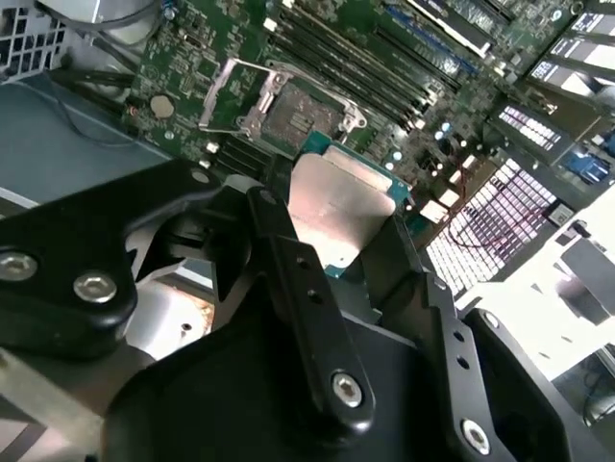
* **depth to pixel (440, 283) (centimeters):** 11.9
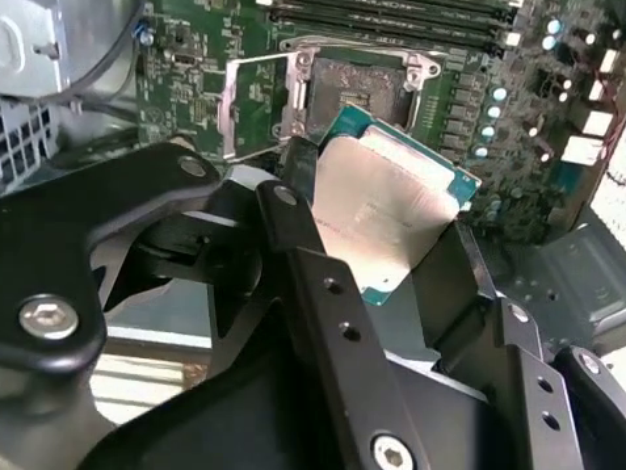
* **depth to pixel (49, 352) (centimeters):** 5.9
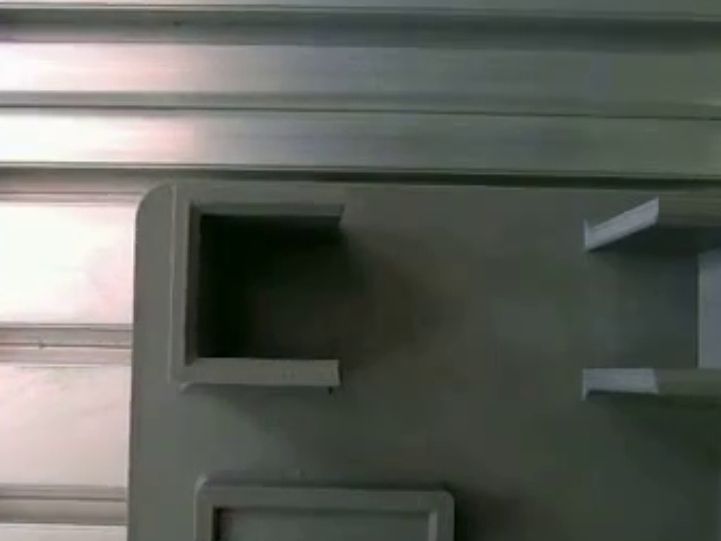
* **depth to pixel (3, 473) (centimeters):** 20.0
